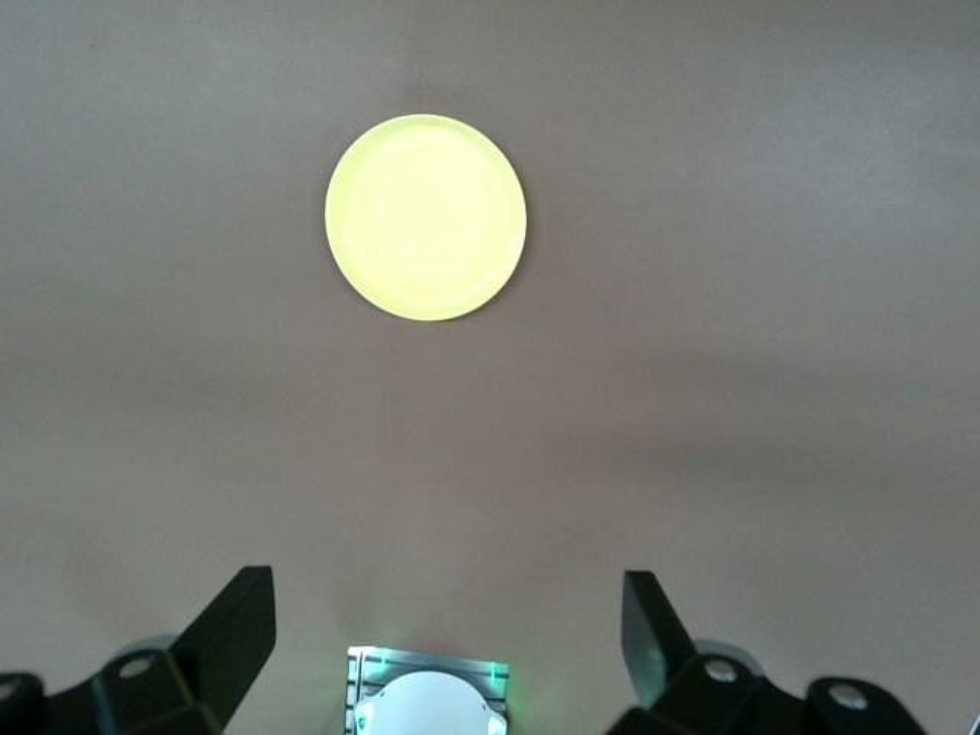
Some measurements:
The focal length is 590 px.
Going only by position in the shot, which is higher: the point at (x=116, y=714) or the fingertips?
the fingertips
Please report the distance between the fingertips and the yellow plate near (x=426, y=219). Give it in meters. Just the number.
0.45
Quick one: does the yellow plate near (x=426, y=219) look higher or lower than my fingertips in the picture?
higher
